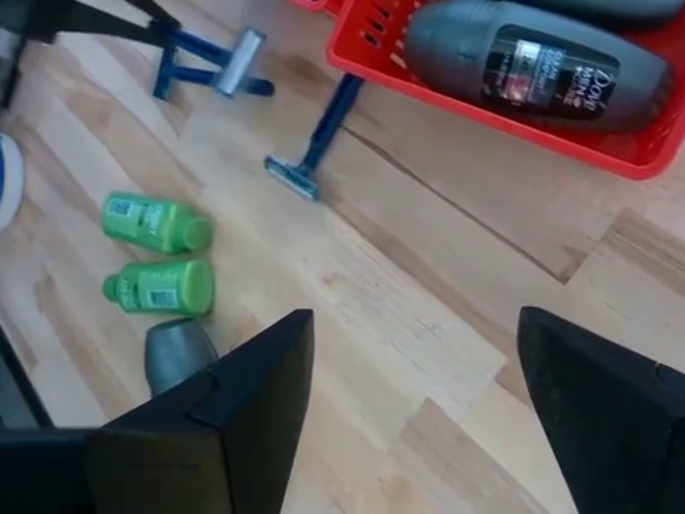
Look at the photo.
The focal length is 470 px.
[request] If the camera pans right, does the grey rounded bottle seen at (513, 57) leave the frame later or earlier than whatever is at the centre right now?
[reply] later
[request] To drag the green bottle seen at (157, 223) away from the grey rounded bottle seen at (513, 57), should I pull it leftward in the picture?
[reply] yes
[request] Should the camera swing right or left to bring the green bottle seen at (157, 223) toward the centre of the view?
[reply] left
